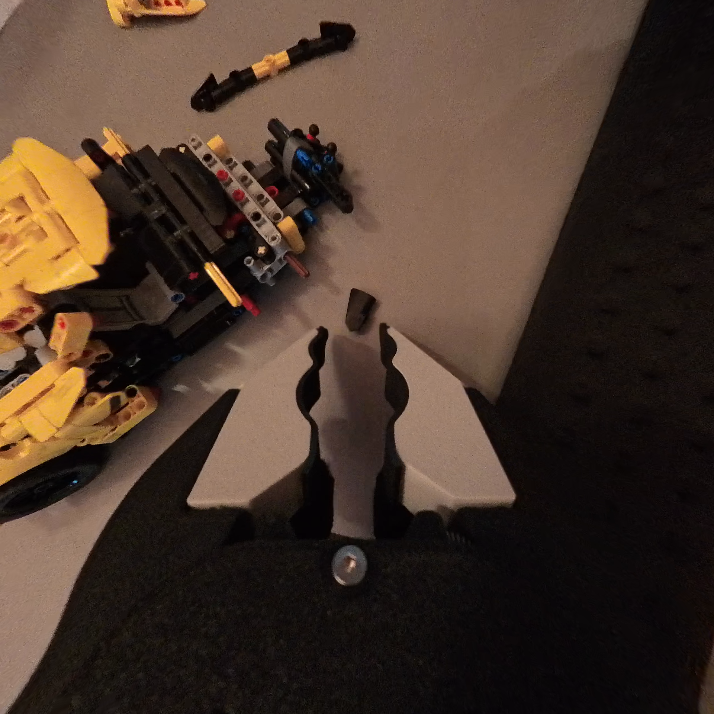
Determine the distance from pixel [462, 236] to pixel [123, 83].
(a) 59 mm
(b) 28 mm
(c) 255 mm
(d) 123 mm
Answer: c
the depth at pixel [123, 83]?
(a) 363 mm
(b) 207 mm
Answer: b
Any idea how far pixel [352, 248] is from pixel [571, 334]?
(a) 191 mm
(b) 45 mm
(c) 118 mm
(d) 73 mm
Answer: c
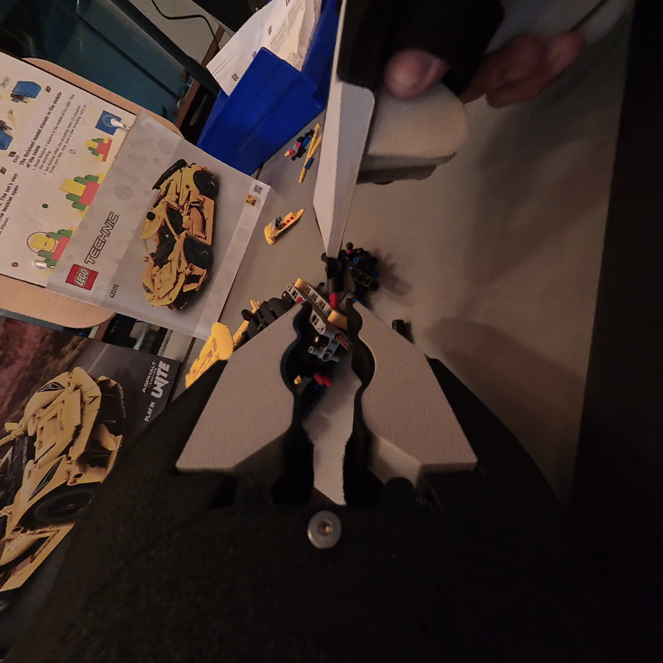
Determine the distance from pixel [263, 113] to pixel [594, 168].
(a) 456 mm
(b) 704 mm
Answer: a
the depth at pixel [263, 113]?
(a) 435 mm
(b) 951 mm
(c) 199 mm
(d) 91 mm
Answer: a
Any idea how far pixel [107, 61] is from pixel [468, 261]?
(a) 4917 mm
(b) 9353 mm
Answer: a
